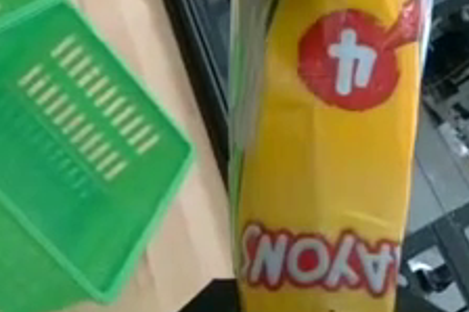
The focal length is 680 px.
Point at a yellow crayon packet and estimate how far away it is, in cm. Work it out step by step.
Position in the image: (325, 185)
Endpoints: (233, 180), (408, 195)
Apparent span = √((408 − 233)² + (195 − 180)²) = 176 px
Real span ≈ 2.1 cm
Distance = focal length × real span ÷ apparent span = 680 × 2.1 ÷ 176 = 8.1 cm
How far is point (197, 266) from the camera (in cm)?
43.3
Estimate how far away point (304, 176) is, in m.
0.082
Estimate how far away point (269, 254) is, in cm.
8.4
